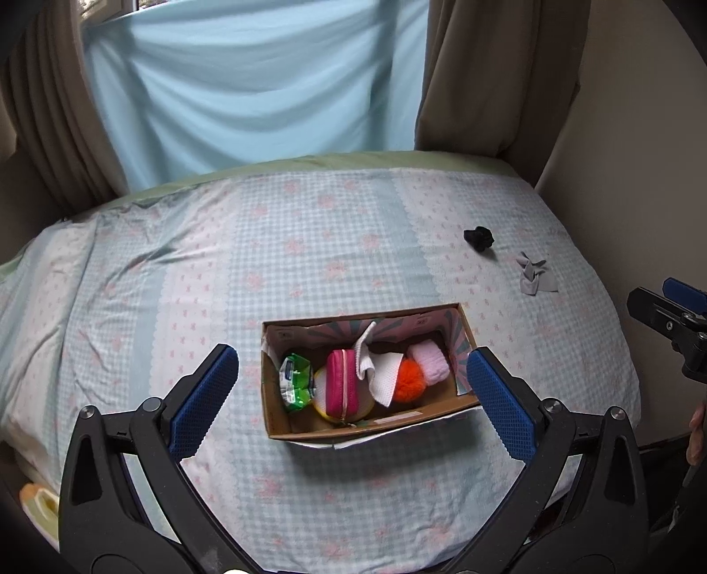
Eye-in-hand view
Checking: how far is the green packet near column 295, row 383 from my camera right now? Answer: 381 millimeters
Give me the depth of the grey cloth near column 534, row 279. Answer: 550 millimeters
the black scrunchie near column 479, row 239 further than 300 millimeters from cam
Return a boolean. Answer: true
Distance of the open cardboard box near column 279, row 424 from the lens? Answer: 328 millimeters
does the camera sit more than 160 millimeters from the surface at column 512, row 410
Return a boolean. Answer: false
